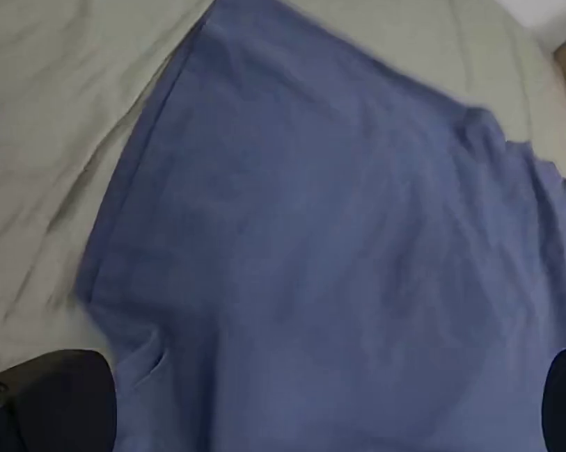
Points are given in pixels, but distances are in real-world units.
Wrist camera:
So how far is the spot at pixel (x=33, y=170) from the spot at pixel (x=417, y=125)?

about 36.6 cm

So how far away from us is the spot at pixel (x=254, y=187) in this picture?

about 28.8 cm

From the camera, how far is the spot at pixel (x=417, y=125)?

about 40.5 cm

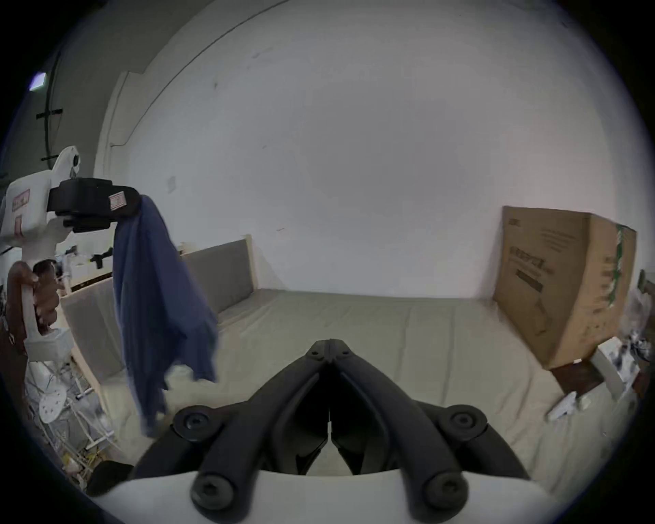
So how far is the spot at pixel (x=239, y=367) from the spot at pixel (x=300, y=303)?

about 52.7 cm

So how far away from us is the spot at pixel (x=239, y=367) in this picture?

about 54.2 cm

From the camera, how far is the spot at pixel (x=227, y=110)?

about 108.0 cm

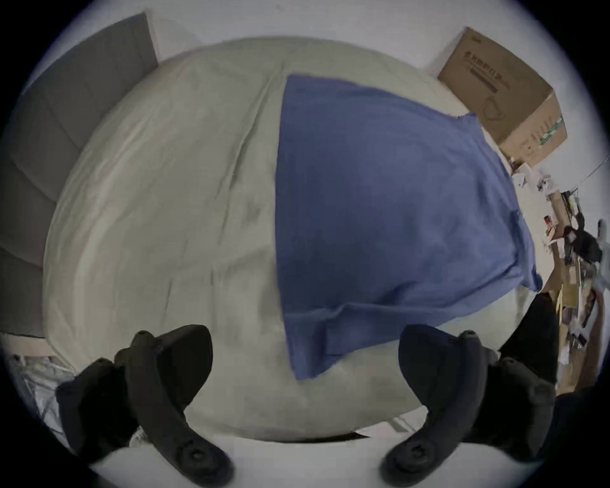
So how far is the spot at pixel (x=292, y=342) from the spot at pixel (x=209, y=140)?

about 23.1 cm

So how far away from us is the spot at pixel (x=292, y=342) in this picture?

about 12.5 cm

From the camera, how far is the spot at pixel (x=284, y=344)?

about 12.3 cm

